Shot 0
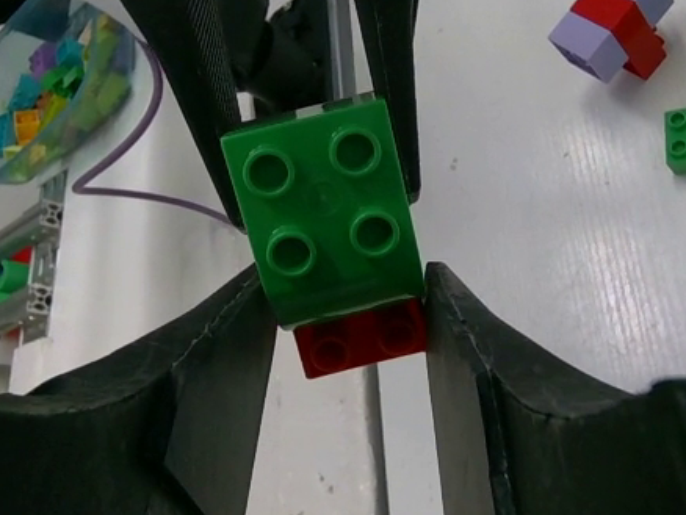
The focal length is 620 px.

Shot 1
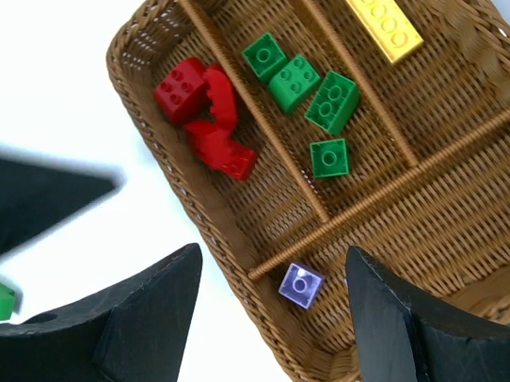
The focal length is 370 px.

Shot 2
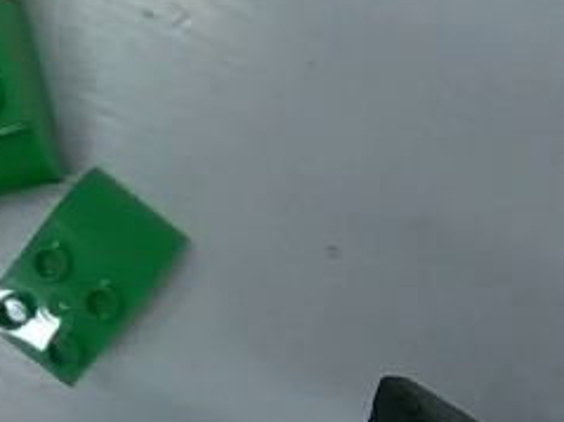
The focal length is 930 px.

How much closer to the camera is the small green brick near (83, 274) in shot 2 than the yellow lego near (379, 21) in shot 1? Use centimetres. 9.2
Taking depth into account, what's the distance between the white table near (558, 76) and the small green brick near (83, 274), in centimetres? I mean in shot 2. 12.6
